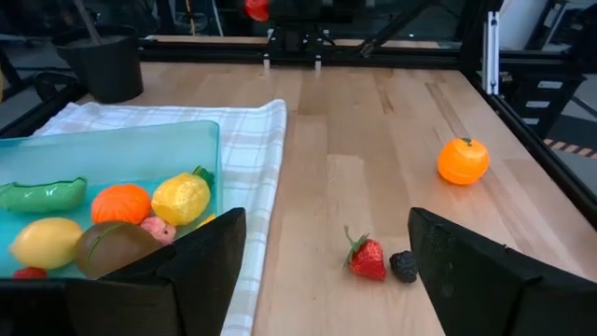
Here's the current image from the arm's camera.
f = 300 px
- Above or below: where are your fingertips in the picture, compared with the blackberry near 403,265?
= above
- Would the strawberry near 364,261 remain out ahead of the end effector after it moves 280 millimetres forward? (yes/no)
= no
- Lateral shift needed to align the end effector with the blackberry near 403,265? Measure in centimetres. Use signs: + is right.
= 7.9
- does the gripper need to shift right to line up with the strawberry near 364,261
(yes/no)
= yes
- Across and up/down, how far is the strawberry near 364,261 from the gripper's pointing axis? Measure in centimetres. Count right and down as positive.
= [4.3, 10.6]
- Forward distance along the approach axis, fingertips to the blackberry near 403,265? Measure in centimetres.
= 12.3
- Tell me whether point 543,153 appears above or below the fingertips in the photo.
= above
